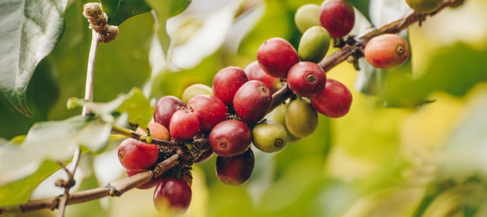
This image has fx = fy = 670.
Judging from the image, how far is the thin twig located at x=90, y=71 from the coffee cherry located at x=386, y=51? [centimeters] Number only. 11.0
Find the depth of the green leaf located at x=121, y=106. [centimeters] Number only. 21.2
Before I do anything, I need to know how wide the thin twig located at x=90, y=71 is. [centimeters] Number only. 0.2
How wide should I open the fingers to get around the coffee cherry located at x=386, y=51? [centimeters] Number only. 1.3
